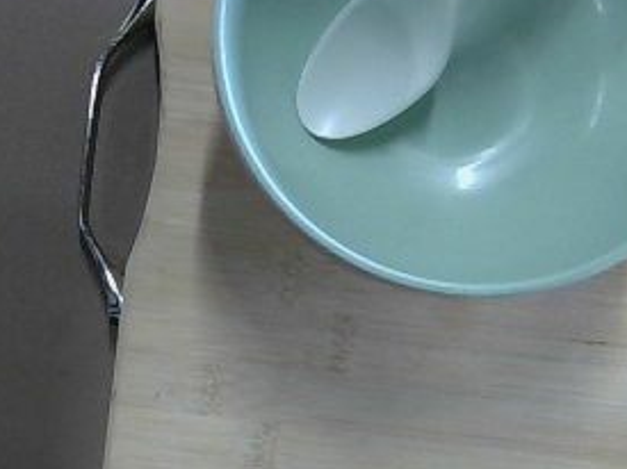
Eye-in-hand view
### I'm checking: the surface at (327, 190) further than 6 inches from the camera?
yes

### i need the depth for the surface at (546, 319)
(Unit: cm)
approximately 35.2 centimetres

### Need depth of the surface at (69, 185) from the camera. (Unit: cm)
approximately 34.6 centimetres

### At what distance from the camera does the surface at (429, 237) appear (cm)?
approximately 30.7 centimetres

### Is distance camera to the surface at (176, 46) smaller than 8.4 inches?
no

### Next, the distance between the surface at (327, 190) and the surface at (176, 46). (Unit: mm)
approximately 76 millimetres

